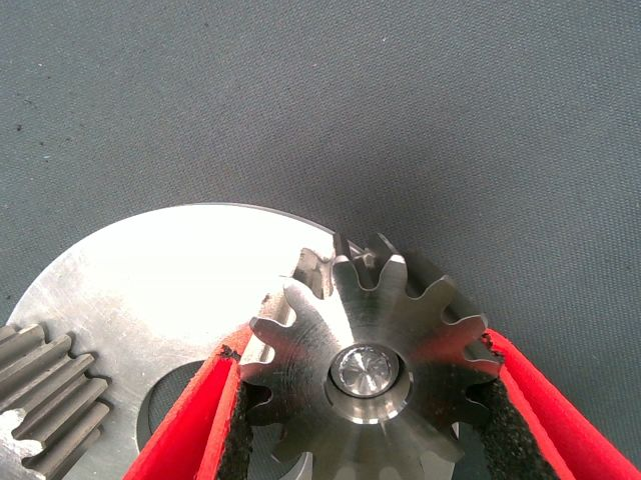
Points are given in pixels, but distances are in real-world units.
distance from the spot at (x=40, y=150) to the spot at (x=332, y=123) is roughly 8.1 centimetres
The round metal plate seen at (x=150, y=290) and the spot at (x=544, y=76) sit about 12.4 centimetres from each other.
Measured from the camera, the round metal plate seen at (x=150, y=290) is 10.5 centimetres away.
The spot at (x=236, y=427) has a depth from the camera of 6.8 centimetres.
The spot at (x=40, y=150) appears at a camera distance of 10.6 centimetres.
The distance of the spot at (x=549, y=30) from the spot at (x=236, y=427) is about 12.3 centimetres.
